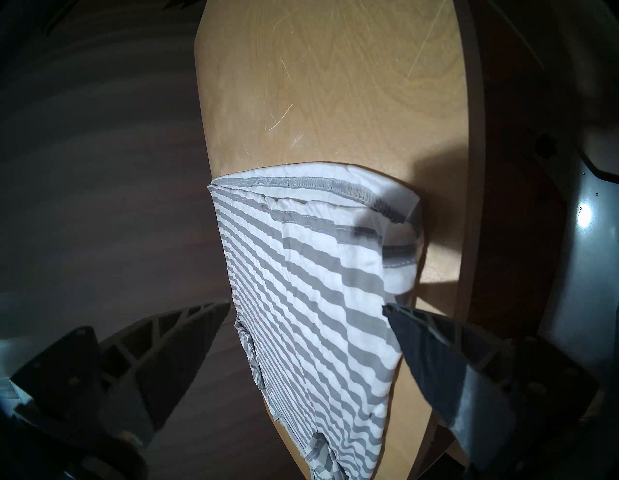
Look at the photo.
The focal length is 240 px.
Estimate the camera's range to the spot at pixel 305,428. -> 0.397 m.
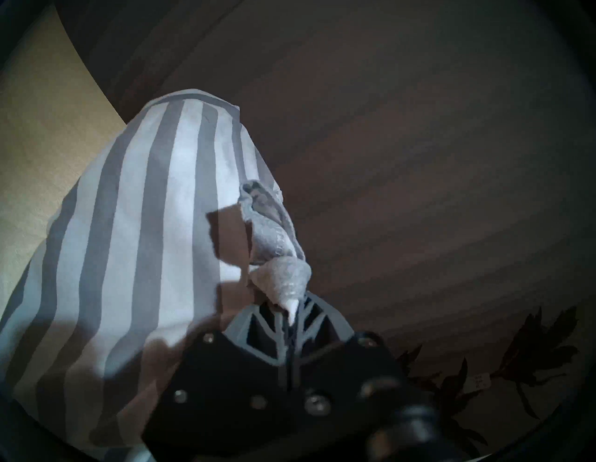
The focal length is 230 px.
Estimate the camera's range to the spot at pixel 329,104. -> 0.633 m.
